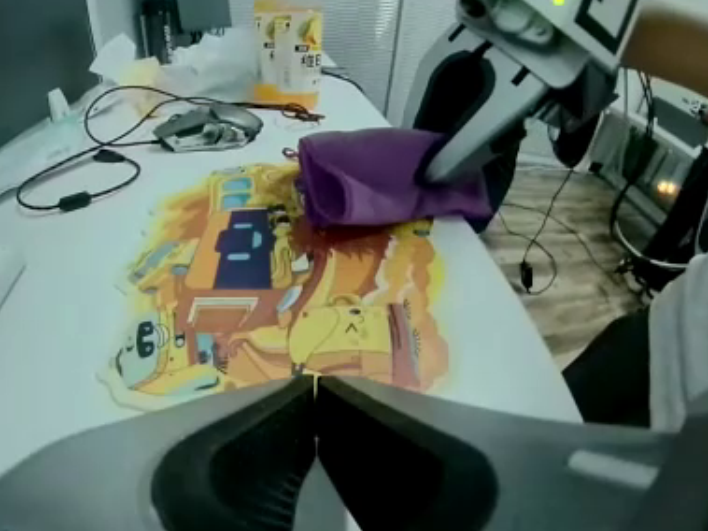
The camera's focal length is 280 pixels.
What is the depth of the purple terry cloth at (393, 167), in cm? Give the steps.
True span ≈ 6.2 cm
Endpoints: (391, 130), (397, 221)
Span in pixels = √((397 − 391)² + (221 − 130)²) = 91 px
Distance = focal length × true span / span in pixels = 280 × 6.2 / 91 = 19.1 cm
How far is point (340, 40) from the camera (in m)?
1.599
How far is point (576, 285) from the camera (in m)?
1.211
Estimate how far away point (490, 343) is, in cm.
12.8
